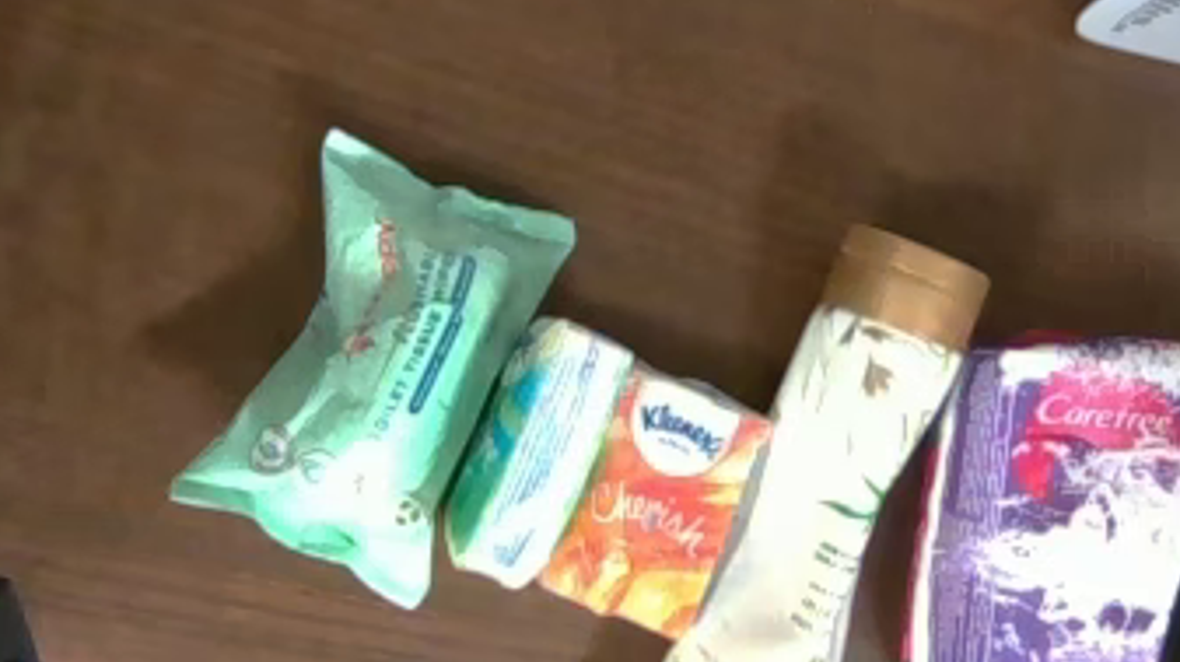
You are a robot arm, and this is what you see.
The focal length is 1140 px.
- From end to end, how long is the orange packet? Answer in centimetres.
- 7.5 cm
- width of the orange packet? Answer in centimetres.
- 4.5 cm
